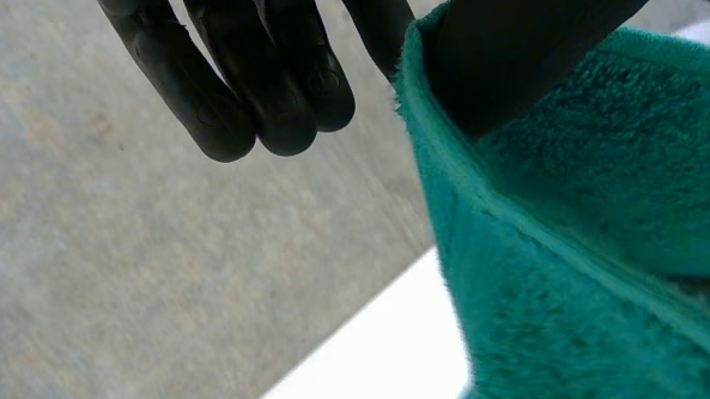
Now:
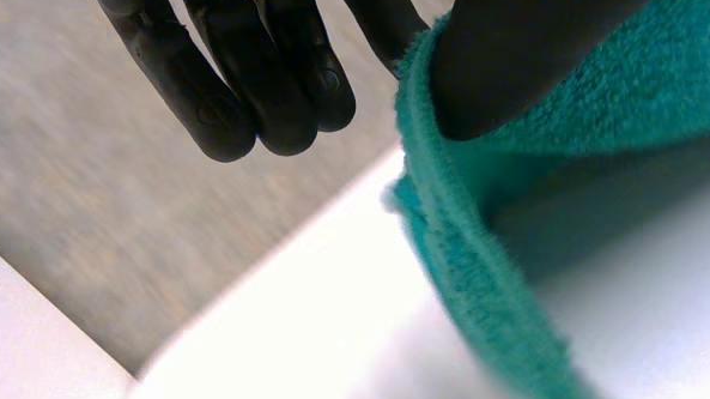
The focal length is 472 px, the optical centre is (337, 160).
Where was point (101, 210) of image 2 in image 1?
[75, 387]
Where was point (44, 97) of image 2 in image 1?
[35, 284]
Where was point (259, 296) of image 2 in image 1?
out of view
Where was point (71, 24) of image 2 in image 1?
[67, 220]
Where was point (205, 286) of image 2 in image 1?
out of view
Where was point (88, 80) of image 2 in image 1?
[76, 268]
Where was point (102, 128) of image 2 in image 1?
[84, 311]
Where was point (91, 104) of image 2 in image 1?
[77, 289]
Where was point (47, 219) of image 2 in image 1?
[21, 398]
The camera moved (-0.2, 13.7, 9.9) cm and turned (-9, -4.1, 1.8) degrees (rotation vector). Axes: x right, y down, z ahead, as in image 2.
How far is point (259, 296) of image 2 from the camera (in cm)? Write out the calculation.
Same point in image 1: out of view, so can't triangulate
Depth by eye ≈ 48.6 cm
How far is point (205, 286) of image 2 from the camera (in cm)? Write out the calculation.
Same point in image 1: out of view, so can't triangulate
Depth by eye ≈ 57.1 cm
